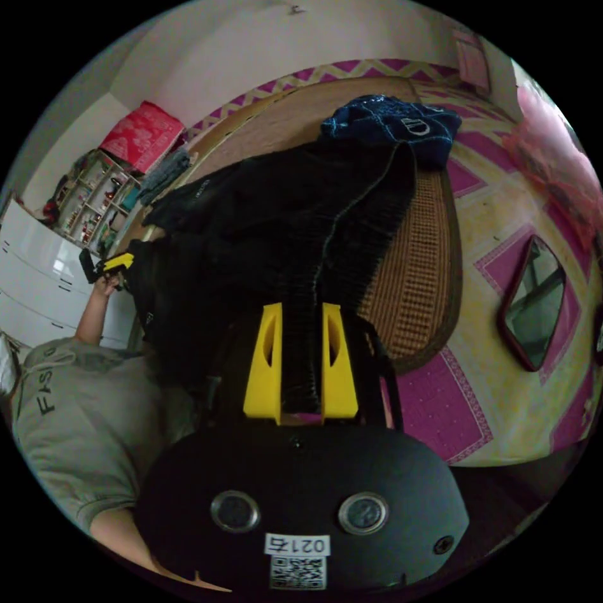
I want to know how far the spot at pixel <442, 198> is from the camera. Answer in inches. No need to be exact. about 8 inches
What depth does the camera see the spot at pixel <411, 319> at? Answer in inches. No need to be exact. about 7 inches
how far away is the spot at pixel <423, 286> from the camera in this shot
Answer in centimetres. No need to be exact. about 18 centimetres
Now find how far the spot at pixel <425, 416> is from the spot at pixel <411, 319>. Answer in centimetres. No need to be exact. about 11 centimetres
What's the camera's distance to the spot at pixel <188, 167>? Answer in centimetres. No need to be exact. about 72 centimetres
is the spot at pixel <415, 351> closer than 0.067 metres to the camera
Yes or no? no
